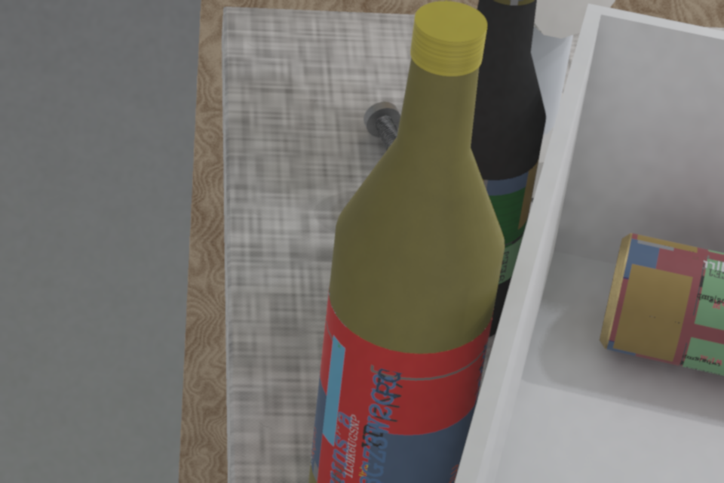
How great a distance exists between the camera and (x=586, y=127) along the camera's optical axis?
1.122 meters

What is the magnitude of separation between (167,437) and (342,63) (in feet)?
2.823

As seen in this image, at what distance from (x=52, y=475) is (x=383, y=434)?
1173mm

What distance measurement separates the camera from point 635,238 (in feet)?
3.584

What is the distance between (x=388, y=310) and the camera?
0.871 m

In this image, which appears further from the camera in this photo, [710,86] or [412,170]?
[710,86]

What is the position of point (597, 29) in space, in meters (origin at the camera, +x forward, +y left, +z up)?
(1.073, -0.127, 0.114)

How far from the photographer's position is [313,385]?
1.079 m

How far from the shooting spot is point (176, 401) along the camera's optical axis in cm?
213.2

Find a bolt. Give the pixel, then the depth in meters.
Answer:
[383,121], 1.242 meters

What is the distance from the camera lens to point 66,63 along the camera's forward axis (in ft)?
8.496

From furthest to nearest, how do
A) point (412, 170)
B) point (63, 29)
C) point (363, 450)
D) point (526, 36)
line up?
point (63, 29)
point (526, 36)
point (363, 450)
point (412, 170)

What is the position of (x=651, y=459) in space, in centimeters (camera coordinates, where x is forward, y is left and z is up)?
(105.5, -15.3, -11.5)

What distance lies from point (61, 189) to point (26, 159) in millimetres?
73

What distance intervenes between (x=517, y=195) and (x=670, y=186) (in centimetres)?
12.0

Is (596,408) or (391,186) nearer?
(391,186)

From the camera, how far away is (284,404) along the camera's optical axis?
1.065 meters

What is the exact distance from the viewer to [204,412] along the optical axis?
6.166 ft
